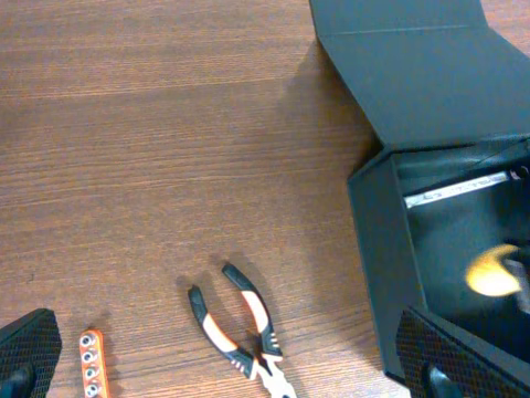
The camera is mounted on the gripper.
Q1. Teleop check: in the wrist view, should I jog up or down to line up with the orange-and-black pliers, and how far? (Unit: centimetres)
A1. down: 18.1 centimeters

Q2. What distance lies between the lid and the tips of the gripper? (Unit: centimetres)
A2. 34.1 centimeters

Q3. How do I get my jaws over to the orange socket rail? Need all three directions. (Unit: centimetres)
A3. left: 11.4 centimeters, down: 16.3 centimeters, forward: 14.5 centimeters

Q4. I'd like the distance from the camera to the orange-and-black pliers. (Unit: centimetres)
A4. 29.6 centimeters

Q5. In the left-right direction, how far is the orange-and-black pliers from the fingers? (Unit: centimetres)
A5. right: 1.9 centimeters

